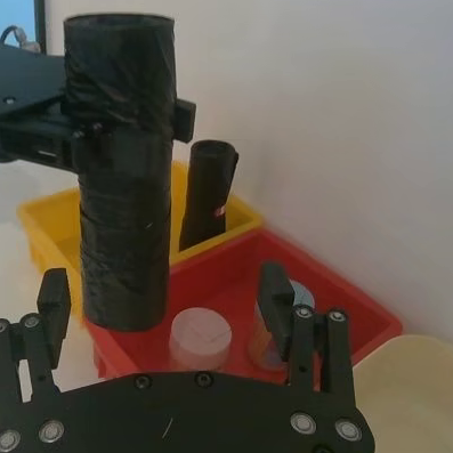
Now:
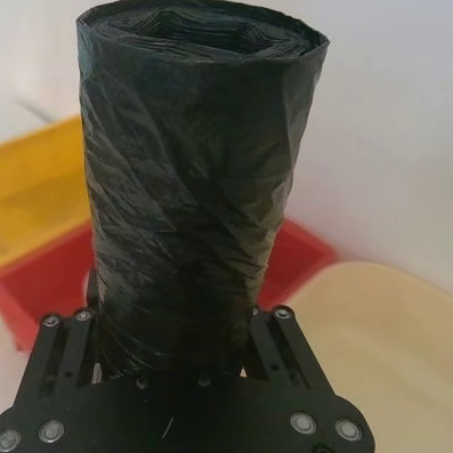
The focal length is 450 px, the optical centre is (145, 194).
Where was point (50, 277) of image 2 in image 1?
hidden
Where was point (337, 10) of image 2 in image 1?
[426, 106]
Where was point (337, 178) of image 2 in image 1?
[410, 255]
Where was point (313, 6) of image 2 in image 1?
[403, 99]
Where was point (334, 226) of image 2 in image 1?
[403, 299]
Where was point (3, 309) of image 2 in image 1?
[98, 339]
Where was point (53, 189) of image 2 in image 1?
hidden
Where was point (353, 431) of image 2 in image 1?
on the gripper
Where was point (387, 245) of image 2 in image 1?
out of view
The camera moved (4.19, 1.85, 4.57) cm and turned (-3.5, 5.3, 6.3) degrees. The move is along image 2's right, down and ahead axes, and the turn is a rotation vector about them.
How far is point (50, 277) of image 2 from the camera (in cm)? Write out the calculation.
Same point in image 1: hidden, so can't triangulate
Estimated depth ≈ 38.8 cm
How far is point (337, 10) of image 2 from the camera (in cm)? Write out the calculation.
Same point in image 1: (426, 106)
Lens distortion: small
Corrected for the turn = (426, 106) rotated by (3.5, -5.3, -6.3) degrees = (363, 55)
Parallax in y = 55 − 10 = 45 px
Pixels from centre = 55 − 194 = -139 px
Depth = (focal length × move down − pixels from centre × move ahead) ÷ parallax = (450 × 1.85 − (-139) × 4.57) ÷ 45 = (832.5 − (-635.23)) ÷ 45 = 1467.73 ÷ 45 = 32.6 cm
